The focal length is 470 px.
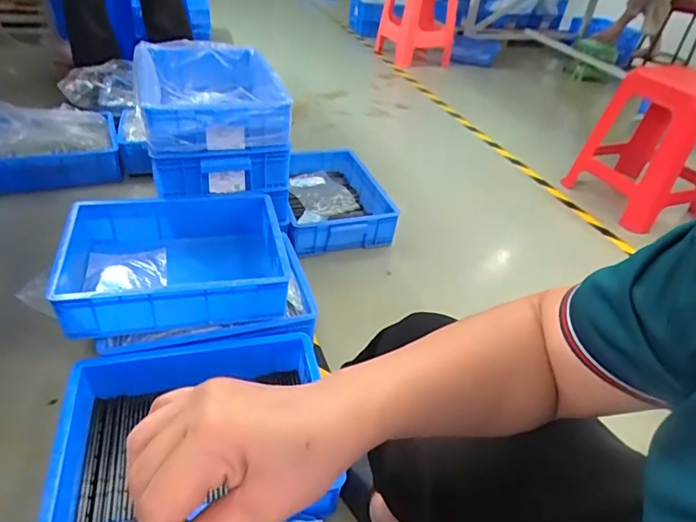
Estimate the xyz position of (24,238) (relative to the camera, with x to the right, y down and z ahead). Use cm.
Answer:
(-99.8, -7.1, 145.9)

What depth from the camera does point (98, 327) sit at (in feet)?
2.800

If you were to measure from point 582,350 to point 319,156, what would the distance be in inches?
56.67

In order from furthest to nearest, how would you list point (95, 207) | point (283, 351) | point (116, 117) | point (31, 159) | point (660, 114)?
point (116, 117) > point (660, 114) > point (31, 159) > point (95, 207) > point (283, 351)

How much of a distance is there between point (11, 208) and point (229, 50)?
0.821 m

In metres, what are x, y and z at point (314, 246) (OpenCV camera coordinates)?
(-0.094, -0.040, 1.330)

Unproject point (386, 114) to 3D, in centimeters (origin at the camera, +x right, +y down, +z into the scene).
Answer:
(21.4, -80.3, 260.1)

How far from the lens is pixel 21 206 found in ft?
4.769

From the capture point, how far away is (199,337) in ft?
2.969

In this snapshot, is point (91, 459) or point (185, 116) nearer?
point (91, 459)

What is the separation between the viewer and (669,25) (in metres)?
2.125

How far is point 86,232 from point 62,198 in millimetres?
559

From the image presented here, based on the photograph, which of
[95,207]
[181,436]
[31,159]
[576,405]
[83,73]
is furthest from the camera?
[83,73]

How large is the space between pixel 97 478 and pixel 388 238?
0.903m

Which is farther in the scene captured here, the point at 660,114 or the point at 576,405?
the point at 660,114

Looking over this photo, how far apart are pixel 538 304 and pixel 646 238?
4.585 ft

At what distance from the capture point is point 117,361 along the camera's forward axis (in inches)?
33.19

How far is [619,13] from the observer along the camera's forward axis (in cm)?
208.7

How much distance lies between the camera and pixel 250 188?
117.5 centimetres

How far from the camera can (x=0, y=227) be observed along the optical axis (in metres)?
1.425

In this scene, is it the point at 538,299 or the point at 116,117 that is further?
the point at 116,117

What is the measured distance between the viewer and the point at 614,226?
4.975 feet

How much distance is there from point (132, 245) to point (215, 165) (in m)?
0.271
